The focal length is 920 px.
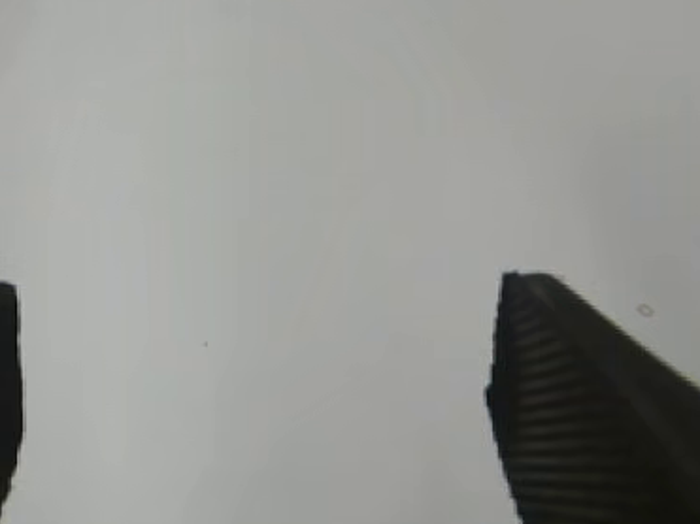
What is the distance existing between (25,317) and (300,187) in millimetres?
130

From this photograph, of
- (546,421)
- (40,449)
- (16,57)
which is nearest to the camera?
(546,421)

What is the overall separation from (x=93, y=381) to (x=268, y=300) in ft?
0.251

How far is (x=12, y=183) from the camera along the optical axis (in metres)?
0.400

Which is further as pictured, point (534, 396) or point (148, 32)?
point (148, 32)

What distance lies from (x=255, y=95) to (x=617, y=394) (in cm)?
36.5

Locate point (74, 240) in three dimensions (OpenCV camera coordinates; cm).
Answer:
(-11.7, -0.9, 38.9)

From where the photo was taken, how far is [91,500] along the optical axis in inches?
13.28

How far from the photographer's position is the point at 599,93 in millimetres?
460

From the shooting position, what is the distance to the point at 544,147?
0.439 m

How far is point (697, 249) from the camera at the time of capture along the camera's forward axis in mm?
418

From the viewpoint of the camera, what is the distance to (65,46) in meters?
0.444

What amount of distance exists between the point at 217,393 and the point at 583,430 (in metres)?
0.276

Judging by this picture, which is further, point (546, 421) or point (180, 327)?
point (180, 327)

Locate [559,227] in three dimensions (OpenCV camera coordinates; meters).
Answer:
(0.091, -0.016, 0.417)

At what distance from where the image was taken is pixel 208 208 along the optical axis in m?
0.404

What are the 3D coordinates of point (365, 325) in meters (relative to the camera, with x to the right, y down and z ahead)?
(0.006, 0.025, 0.384)

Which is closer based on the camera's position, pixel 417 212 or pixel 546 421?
pixel 546 421

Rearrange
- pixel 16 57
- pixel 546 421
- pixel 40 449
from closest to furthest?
pixel 546 421
pixel 40 449
pixel 16 57

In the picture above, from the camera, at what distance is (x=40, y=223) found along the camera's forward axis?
0.391m

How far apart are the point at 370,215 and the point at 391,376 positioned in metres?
0.075

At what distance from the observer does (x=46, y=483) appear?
33.8 centimetres

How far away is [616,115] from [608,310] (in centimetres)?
10.7
